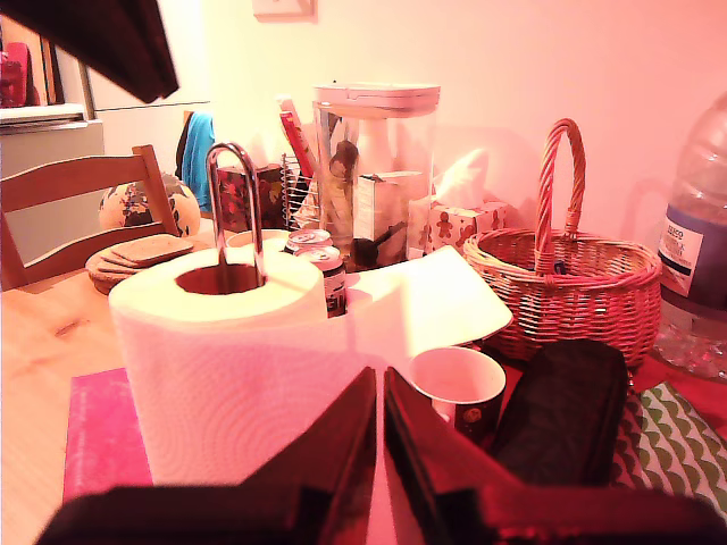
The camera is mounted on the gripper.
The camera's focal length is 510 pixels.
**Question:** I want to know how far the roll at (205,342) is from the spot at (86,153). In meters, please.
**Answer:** ~1.735 meters

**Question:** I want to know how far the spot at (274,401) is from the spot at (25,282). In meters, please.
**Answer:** ~0.717 meters

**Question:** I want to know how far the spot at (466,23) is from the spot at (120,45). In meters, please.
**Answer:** ~0.634 meters

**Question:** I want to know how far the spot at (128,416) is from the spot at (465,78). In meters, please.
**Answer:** ~0.609 meters

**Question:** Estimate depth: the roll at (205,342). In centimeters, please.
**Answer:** ~21.0 centimeters

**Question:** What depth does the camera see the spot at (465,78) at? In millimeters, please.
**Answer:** ~743 millimeters

